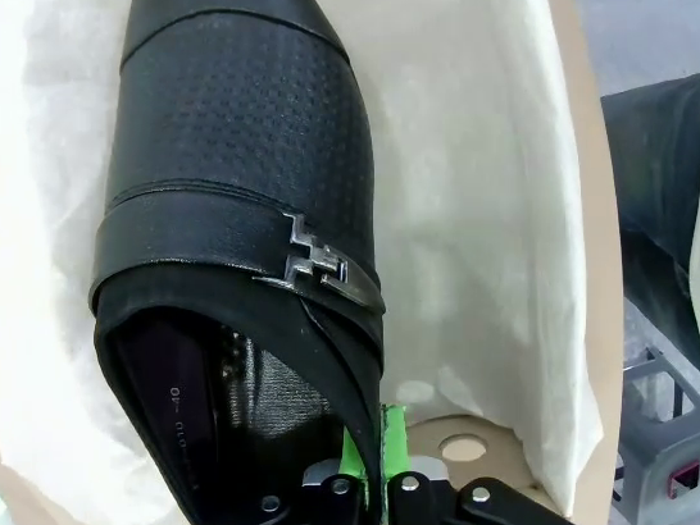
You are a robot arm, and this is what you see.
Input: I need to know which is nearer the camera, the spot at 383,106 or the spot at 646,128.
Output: The spot at 383,106
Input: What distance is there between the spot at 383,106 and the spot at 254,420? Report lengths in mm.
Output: 196 mm
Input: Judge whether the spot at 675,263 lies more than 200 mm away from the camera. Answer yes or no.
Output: Yes
